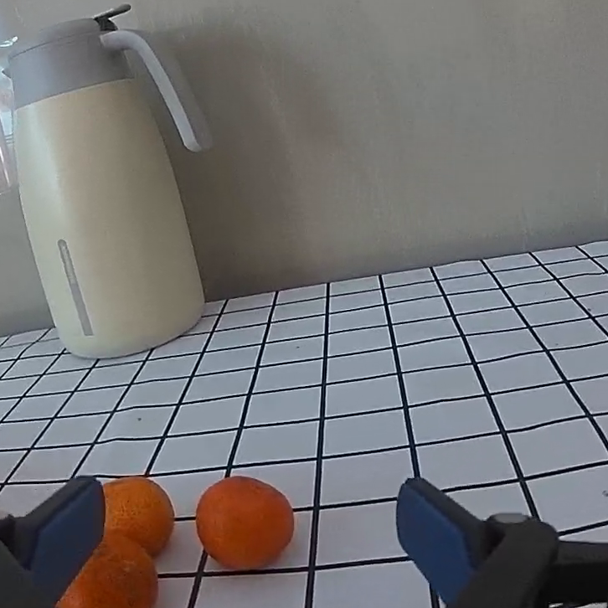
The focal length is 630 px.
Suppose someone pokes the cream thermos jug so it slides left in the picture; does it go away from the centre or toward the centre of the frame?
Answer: away from the centre
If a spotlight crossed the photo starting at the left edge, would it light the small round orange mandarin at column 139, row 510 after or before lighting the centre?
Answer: before
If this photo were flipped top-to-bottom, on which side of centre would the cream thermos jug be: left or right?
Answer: left
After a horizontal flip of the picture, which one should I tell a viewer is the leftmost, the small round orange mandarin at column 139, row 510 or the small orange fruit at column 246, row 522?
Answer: the small orange fruit
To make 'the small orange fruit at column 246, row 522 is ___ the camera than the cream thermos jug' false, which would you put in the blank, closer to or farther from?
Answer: farther from
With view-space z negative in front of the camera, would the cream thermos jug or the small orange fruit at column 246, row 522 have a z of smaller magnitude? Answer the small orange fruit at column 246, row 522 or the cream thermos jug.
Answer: the small orange fruit
